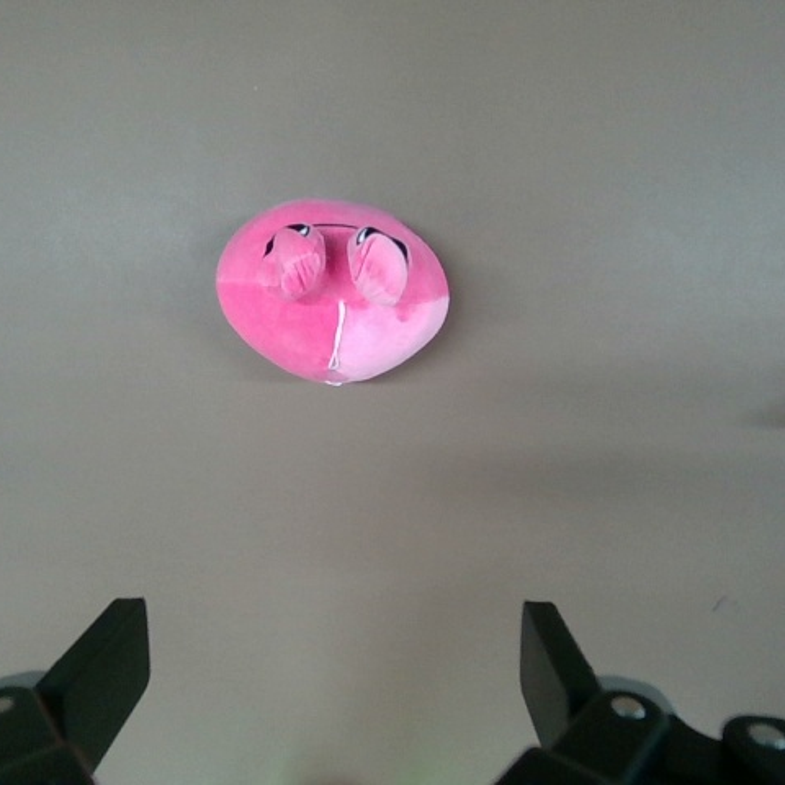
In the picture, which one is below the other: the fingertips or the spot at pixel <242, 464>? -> the fingertips
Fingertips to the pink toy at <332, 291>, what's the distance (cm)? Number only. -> 32.3
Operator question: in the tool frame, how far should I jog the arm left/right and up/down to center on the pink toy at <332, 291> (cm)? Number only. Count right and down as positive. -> (-2.0, -11.3)
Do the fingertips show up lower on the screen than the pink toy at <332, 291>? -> yes
